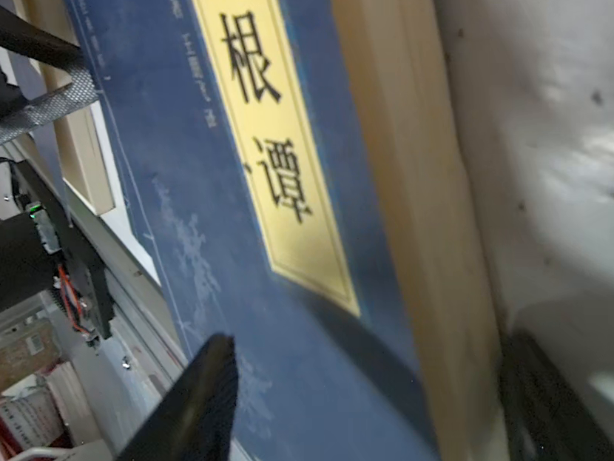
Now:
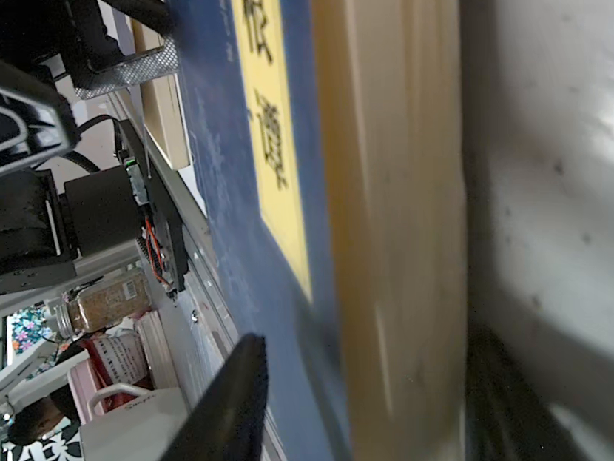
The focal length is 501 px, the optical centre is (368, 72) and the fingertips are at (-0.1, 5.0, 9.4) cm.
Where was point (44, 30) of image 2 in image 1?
out of view
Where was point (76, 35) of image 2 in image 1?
out of view
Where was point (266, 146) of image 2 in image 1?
[275, 183]
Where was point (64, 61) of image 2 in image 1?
out of view
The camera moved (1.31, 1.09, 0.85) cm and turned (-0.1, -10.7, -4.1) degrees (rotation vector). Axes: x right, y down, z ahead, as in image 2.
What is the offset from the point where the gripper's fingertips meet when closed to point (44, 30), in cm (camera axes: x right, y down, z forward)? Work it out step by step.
Match in image 1: out of view, so can't triangulate
Depth by eye ≈ 21.0 cm
Right of the camera = (x − centre x) × depth ÷ focal length = (44 − 368) × 21.0 ÷ 501 = -13.6 cm
Down from the camera = (y − centre y) × depth ÷ focal length = (30 − 72) × 21.0 ÷ 501 = -1.8 cm
From the fingertips = (right, down, depth) − fingertips = (-13.6, -1.8, 21.0) − (-0.1, 5.0, 9.4) = (-13.5, -6.8, 11.6) cm
Would the fingertips close on that exact spot? no
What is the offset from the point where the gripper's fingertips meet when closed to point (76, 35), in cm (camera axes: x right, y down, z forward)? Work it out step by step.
Match in image 1: out of view, so can't triangulate
Depth by eye ≈ 20.4 cm
Right of the camera = (x − centre x) × depth ÷ focal length = (76 − 368) × 20.4 ÷ 501 = -11.9 cm
Down from the camera = (y − centre y) × depth ÷ focal length = (35 − 72) × 20.4 ÷ 501 = -1.5 cm
From the fingertips = (right, down, depth) − fingertips = (-11.9, -1.5, 20.4) − (-0.1, 5.0, 9.4) = (-11.8, -6.5, 11.0) cm
Would the fingertips close on that exact spot? no
